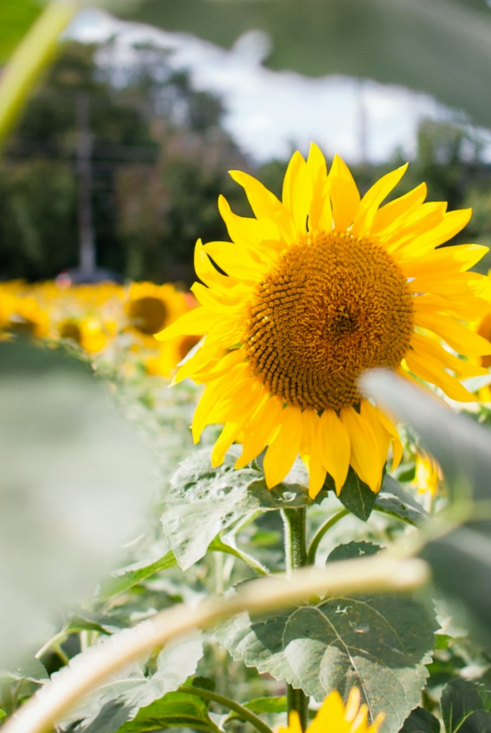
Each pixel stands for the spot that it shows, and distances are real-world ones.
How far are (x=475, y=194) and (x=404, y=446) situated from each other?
31009 mm

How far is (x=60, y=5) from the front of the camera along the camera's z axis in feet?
1.55

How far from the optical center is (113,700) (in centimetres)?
112

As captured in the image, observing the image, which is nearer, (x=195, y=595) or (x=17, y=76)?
(x=17, y=76)

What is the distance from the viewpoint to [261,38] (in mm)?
382

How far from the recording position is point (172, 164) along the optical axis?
111 feet

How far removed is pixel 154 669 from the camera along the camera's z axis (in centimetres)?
126

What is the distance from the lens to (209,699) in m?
1.04

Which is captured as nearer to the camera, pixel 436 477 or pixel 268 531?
pixel 436 477

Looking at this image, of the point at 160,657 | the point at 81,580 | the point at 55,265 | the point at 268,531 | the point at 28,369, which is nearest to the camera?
the point at 81,580

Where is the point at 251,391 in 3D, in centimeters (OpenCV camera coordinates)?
(1, 3, 122)

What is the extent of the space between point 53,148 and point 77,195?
3827mm

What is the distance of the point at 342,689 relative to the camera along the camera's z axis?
1043 millimetres

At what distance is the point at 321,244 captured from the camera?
123 centimetres

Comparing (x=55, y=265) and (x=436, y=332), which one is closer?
(x=436, y=332)

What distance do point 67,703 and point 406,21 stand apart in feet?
0.99

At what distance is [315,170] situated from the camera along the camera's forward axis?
1.22m

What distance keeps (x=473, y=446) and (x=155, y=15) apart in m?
0.21

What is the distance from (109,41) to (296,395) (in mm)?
606

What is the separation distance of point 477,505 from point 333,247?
80cm

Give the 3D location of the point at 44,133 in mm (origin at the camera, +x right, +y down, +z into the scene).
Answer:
(-6919, -8060, 38839)

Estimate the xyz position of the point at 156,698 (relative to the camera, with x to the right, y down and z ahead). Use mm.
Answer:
(-80, 304, 1059)

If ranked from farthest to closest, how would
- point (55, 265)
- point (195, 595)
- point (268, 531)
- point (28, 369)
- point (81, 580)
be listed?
point (55, 265), point (268, 531), point (195, 595), point (28, 369), point (81, 580)
